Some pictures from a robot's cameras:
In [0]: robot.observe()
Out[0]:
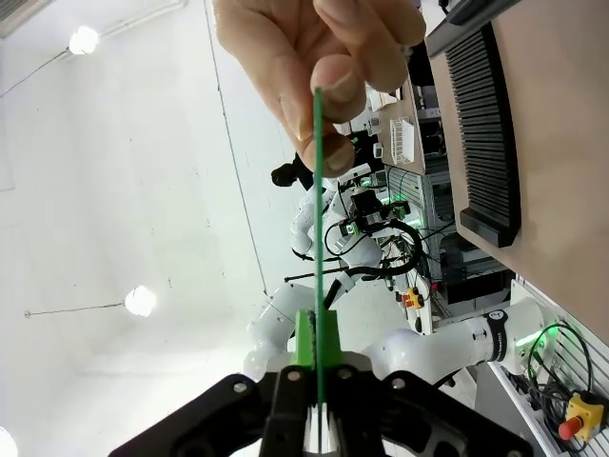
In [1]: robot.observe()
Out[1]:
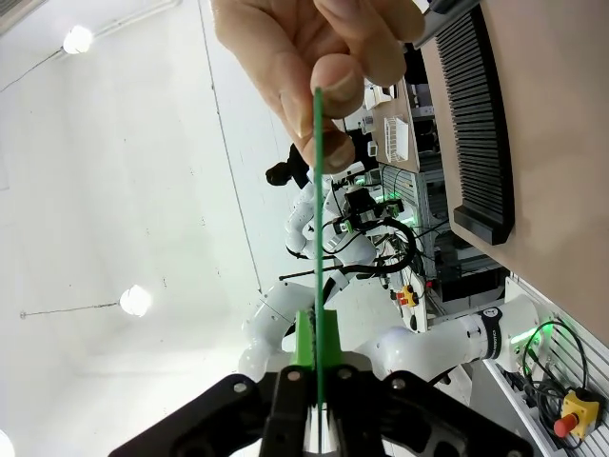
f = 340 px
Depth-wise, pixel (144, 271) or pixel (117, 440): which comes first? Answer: pixel (117, 440)
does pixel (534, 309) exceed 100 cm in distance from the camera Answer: no
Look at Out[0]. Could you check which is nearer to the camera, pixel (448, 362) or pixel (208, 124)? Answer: pixel (448, 362)
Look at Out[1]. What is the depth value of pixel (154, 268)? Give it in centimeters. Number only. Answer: 524
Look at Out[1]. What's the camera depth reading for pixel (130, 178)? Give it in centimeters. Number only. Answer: 478
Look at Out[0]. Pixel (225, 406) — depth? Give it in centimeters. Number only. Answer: 11
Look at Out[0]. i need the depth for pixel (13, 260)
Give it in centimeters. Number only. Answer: 341
